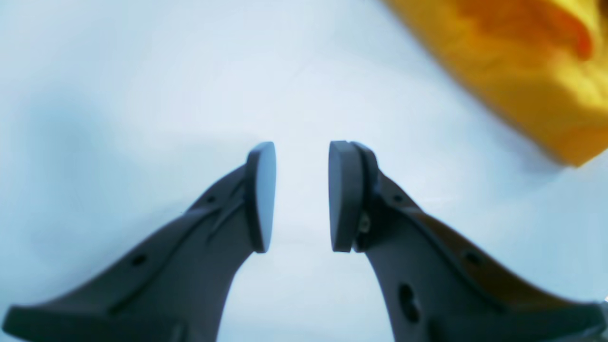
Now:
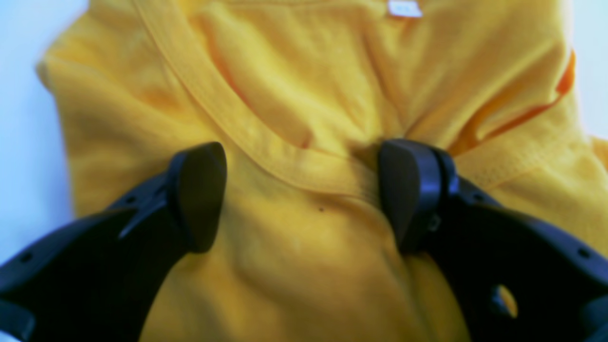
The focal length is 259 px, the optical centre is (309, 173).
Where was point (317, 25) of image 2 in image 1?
out of view
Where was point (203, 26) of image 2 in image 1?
out of view
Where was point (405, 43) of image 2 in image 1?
out of view
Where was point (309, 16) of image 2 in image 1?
out of view
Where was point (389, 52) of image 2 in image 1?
out of view
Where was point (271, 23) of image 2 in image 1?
out of view
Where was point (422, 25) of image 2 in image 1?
out of view
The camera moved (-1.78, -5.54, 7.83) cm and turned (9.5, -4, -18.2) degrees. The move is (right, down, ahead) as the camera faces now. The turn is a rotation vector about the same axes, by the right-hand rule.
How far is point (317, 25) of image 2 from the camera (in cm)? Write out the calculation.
In image 1: out of view, so can't triangulate
Depth by eye ≈ 11.1 cm
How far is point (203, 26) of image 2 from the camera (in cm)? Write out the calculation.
In image 1: out of view, so can't triangulate
Depth by eye ≈ 11.4 cm
